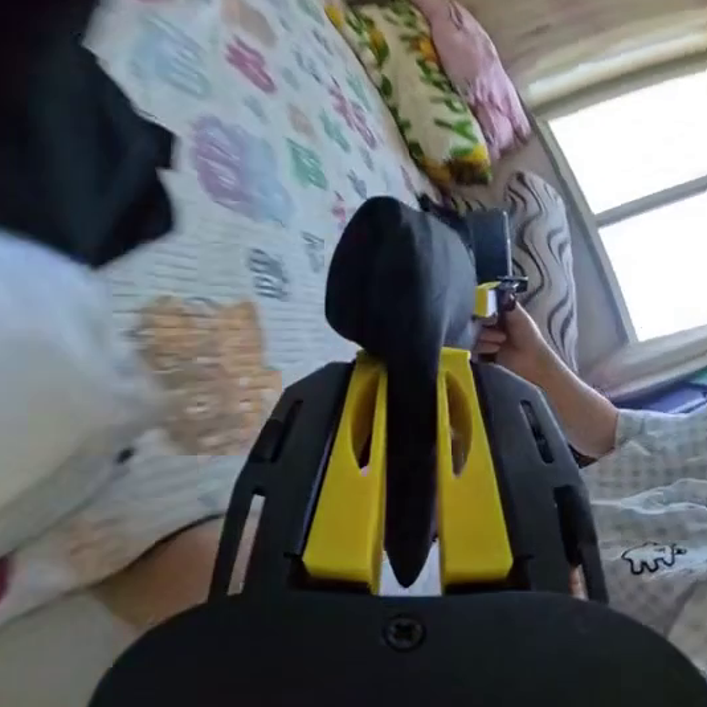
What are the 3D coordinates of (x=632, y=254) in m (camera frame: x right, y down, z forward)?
(1.488, -0.536, 1.593)

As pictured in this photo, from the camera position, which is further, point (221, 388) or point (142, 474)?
point (221, 388)

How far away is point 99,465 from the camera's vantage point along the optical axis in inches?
10.02

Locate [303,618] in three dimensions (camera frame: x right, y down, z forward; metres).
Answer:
(-0.009, 0.042, 0.050)

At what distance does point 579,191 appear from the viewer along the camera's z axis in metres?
1.677

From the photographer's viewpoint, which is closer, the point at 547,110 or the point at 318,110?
the point at 318,110

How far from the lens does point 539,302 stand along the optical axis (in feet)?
3.750

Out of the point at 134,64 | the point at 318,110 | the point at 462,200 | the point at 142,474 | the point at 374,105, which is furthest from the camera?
the point at 462,200

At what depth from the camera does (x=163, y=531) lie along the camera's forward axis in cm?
27.0

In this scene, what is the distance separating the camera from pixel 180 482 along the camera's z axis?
303 millimetres

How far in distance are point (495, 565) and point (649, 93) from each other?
2.730 meters

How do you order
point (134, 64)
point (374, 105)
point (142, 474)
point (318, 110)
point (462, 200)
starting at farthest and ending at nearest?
point (462, 200) → point (374, 105) → point (318, 110) → point (134, 64) → point (142, 474)

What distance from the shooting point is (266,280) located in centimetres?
48.6

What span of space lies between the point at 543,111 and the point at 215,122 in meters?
2.208

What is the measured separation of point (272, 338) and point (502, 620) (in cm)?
43.9

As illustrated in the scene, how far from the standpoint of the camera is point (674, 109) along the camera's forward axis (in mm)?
1354

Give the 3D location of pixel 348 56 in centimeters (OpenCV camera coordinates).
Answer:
(-6.0, -108.7, 111.6)

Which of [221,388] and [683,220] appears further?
[683,220]

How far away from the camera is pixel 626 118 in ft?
5.067

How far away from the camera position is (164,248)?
36.7cm

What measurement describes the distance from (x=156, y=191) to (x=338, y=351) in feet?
1.073

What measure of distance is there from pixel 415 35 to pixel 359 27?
306 mm

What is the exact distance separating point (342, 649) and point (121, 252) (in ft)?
1.248
